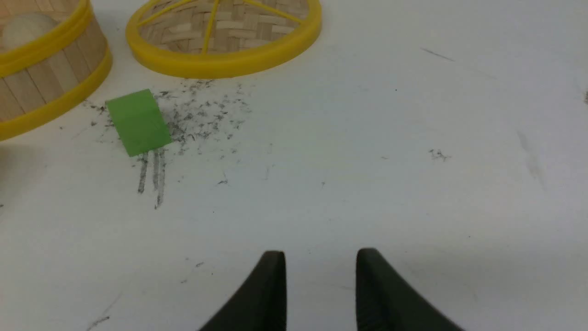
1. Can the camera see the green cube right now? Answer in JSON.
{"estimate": true}
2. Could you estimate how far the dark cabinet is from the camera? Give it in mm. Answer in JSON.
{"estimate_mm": null}
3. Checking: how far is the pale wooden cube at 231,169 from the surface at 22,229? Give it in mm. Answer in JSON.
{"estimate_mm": null}
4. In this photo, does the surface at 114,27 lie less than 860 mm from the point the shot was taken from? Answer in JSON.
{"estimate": true}
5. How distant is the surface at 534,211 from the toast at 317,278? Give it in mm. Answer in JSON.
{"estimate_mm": null}
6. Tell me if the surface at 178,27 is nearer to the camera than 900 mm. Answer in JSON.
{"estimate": true}
